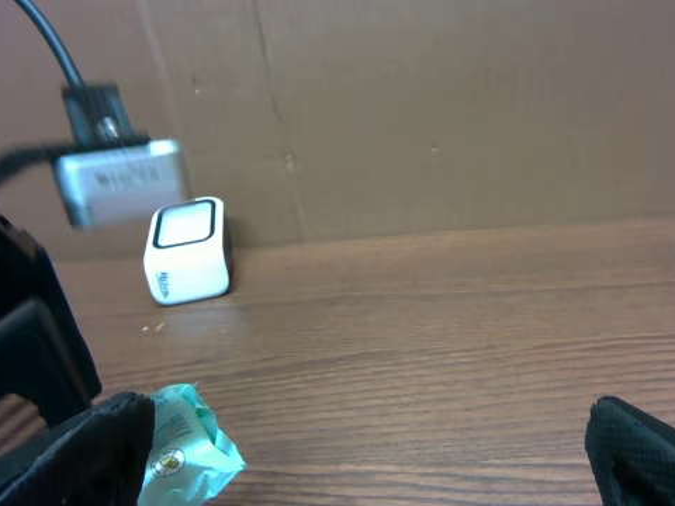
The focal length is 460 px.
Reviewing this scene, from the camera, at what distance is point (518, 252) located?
53.1 centimetres

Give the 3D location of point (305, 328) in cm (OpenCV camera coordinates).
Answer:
(-3.0, 7.5, 45.8)

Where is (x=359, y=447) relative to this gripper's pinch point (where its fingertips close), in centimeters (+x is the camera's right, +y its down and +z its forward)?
(0.9, 10.0, 22.0)

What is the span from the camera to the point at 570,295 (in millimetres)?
434

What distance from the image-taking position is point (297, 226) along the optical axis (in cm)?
65.5

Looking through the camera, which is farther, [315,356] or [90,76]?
[90,76]

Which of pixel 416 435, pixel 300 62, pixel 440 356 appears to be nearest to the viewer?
pixel 416 435

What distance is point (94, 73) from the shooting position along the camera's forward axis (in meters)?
0.60

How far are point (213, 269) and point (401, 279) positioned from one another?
215mm

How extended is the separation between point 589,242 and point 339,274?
0.30 m

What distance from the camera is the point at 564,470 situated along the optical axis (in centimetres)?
27.0

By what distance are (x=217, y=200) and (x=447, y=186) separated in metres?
0.30

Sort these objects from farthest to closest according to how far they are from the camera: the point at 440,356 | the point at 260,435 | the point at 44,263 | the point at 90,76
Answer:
the point at 90,76
the point at 440,356
the point at 260,435
the point at 44,263

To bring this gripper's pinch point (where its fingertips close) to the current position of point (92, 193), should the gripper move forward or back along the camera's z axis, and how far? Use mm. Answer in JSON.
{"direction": "forward", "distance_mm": 68}

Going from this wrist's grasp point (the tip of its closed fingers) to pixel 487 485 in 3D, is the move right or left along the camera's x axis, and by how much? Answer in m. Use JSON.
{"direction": "right", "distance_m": 0.085}

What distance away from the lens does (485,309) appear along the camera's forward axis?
0.44 m

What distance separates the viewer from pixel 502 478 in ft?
0.90

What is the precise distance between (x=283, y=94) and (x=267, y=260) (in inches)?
8.46

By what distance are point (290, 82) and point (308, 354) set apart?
0.34m

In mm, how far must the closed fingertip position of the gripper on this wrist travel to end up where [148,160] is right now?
126

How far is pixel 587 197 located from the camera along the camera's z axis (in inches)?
22.32

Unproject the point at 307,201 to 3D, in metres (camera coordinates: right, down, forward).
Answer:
(-0.040, -0.071, 0.634)

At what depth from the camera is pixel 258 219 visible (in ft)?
2.16

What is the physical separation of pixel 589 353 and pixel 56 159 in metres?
0.38

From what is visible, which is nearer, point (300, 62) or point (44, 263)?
point (44, 263)

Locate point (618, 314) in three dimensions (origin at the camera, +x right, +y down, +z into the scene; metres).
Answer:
(0.256, 0.056, 0.397)
